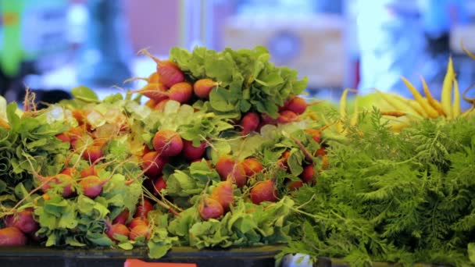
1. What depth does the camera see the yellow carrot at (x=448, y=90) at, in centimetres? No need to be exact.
The yellow carrot at (x=448, y=90) sits about 209 cm away.
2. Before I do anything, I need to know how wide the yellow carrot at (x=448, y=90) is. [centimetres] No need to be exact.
I'd say 2 cm.
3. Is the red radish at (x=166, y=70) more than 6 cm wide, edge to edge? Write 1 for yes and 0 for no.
0
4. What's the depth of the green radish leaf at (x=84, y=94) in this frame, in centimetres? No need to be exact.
I'd say 186 cm.
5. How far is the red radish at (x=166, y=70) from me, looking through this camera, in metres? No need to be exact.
About 1.74 m.
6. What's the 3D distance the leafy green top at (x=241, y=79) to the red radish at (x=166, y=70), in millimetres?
159 mm
